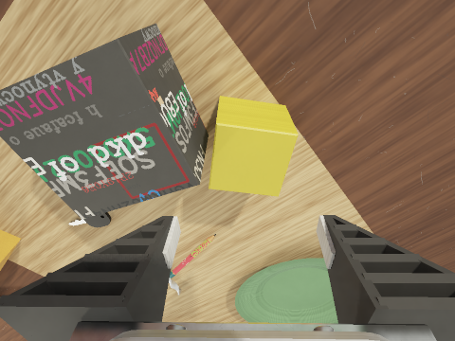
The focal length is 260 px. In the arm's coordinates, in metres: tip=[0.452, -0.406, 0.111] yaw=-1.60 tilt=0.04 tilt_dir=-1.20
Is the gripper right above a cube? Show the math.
Cube: pixel (251, 147)
Spot straight below the gripper: (243, 142)
Gap right in the picture ≈ 0.006 m
Gap up in the picture ≈ -0.004 m
Picture right, in the arm's axes = (cos(yaw), sin(yaw)) = (cos(-1.60), sin(-1.60)) = (-0.029, -1.000)
Picture up, in the arm's axes = (-sin(yaw), cos(yaw)) = (1.000, -0.029)
Move = gap right × picture right + gap up × picture up = 0.006 × (-0.029, -1.000) + (-0.004) × (1.000, -0.029) = (-0.004, -0.006) m
New position = tip + move = (0.452, -0.406) + (-0.004, -0.006) = (0.448, -0.412) m
Length of the move = √((-0.004)² + (-0.006)²) = 0.007 m
Lined up (within 0.02 m)? 0.007 < 0.02, so yes
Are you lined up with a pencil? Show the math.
Pencil: pixel (191, 256)
Spot straight below the gripper: (243, 142)
Gap right in the picture ≈ -0.062 m
Gap up in the picture ≈ -0.175 m
Picture right, in the arm's axes = (cos(yaw), sin(yaw)) = (cos(-1.60), sin(-1.60)) = (-0.029, -1.000)
Picture up, in the arm's axes = (-sin(yaw), cos(yaw)) = (1.000, -0.029)
Move = gap right × picture right + gap up × picture up = -0.062 × (-0.029, -1.000) + (-0.175) × (1.000, -0.029) = (-0.173, 0.067) m
New position = tip + move = (0.452, -0.406) + (-0.173, 0.067) = (0.279, -0.339) m
Length of the move = √((-0.173)² + 0.067²) = 0.186 m
Lined up (within 0.02 m)? 0.186 ≥ 0.02, so no
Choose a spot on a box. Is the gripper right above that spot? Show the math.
Box: pixel (104, 125)
Spot straight below the gripper: (243, 142)
Gap right in the picture ≈ -0.075 m
Gap up in the picture ≈ 0.022 m
Picture right, in the arm's axes = (cos(yaw), sin(yaw)) = (cos(-1.60), sin(-1.60)) = (-0.029, -1.000)
Picture up, in the arm's axes = (-sin(yaw), cos(yaw)) = (1.000, -0.029)
Move = gap right × picture right + gap up × picture up = -0.075 × (-0.029, -1.000) + 0.022 × (1.000, -0.029) = (0.024, 0.074) m
New position = tip + move = (0.452, -0.406) + (0.024, 0.074) = (0.476, -0.332) m
Length of the move = √(0.024² + 0.074²) = 0.078 m
Lined up (within 0.02 m)? 0.078 ≥ 0.02, so no
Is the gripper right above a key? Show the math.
Key: pixel (94, 221)
Spot straight below the gripper: (243, 142)
Gap right in the picture ≈ -0.158 m
Gap up in the picture ≈ -0.117 m
Picture right, in the arm's axes = (cos(yaw), sin(yaw)) = (cos(-1.60), sin(-1.60)) = (-0.029, -1.000)
Picture up, in the arm's axes = (-sin(yaw), cos(yaw)) = (1.000, -0.029)
Move = gap right × picture right + gap up × picture up = -0.158 × (-0.029, -1.000) + (-0.117) × (1.000, -0.029) = (-0.112, 0.161) m
New position = tip + move = (0.452, -0.406) + (-0.112, 0.161) = (0.340, -0.245) m
Length of the move = √((-0.112)² + 0.161²) = 0.196 m
Lined up (within 0.02 m)? 0.196 ≥ 0.02, so no
